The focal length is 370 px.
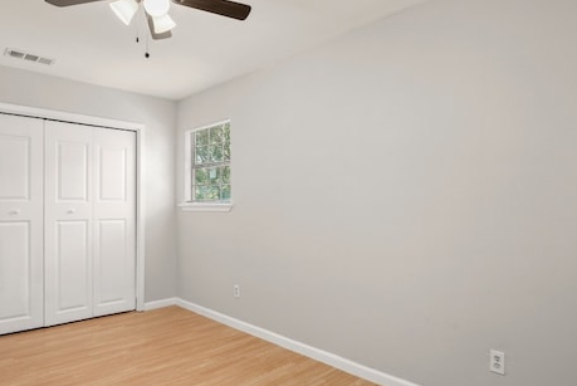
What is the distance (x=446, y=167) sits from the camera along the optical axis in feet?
7.48

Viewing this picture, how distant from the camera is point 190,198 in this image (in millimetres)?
4483

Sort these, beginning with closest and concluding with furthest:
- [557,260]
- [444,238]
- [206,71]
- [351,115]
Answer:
[557,260]
[444,238]
[351,115]
[206,71]

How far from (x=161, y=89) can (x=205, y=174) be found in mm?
1044

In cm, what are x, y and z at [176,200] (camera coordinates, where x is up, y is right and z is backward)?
(-10, -138, -451)

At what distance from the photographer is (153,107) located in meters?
4.36

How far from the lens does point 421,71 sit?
2.41 metres

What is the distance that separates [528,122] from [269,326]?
8.16 feet

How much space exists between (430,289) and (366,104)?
4.28ft

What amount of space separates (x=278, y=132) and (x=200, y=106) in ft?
4.43

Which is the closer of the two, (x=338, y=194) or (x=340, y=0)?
(x=340, y=0)

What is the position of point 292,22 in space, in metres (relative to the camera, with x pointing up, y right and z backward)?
(1.19, 0.02, -2.65)

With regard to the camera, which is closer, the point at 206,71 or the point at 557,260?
the point at 557,260

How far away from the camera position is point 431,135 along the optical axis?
2.34 meters

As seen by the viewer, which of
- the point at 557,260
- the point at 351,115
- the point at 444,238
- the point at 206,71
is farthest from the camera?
the point at 206,71

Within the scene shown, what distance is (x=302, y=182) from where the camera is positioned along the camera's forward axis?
3.09 meters

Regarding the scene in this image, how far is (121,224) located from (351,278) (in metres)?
2.72

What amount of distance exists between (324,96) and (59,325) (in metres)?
3.39

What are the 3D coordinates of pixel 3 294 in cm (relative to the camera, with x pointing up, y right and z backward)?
(-94, -264, -331)

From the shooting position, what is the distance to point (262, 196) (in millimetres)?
3442

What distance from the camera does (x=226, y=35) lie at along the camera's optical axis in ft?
9.25

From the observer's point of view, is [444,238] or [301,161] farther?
[301,161]

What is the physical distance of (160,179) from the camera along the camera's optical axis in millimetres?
4400
